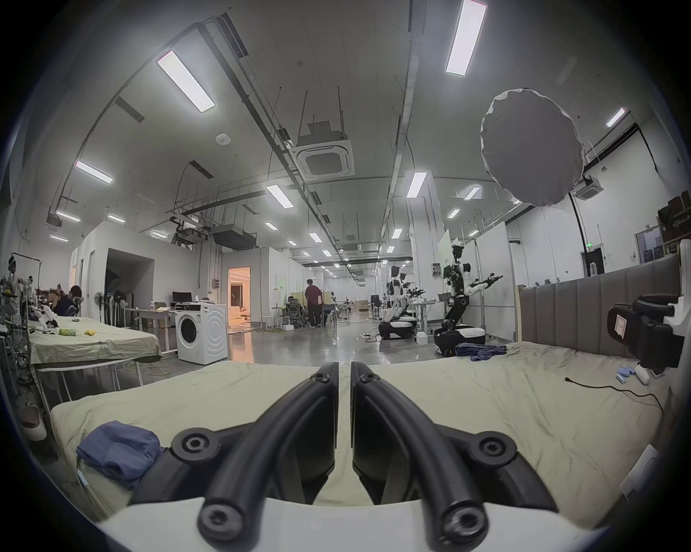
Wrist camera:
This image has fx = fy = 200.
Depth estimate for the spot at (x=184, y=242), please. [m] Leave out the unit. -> 6.224
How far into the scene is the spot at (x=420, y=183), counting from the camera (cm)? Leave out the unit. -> 442.3
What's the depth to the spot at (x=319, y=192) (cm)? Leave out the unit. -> 753.2
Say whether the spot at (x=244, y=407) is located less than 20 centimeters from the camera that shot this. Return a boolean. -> false
